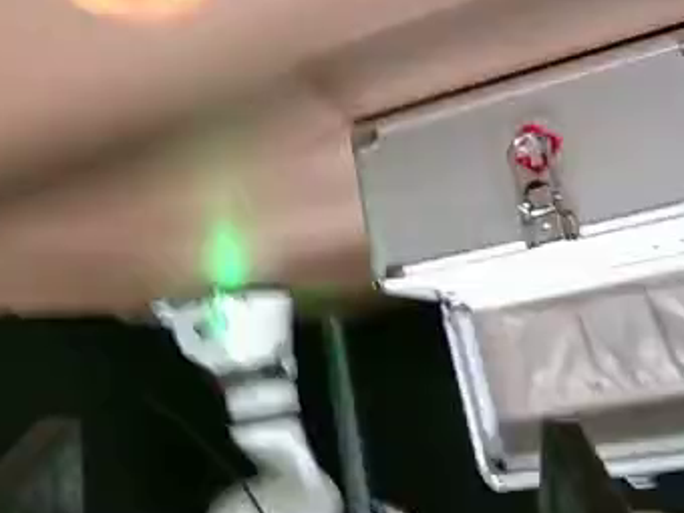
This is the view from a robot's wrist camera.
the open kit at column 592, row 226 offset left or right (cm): right: 14.7
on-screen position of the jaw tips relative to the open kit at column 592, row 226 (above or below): below
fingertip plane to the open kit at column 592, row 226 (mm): 327
